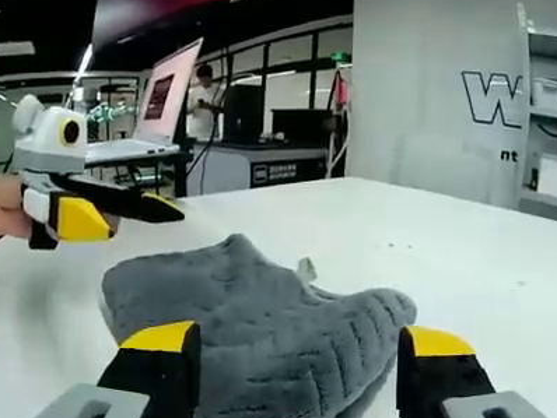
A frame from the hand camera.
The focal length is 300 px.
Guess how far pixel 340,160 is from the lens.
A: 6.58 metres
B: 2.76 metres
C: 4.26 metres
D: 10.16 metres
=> B
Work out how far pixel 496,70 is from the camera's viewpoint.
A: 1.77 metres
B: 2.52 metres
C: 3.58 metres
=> A
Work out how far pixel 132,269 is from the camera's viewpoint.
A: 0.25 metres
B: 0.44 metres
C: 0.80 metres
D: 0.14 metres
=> A
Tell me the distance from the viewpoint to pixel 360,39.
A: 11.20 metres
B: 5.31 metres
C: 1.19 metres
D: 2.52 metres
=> D
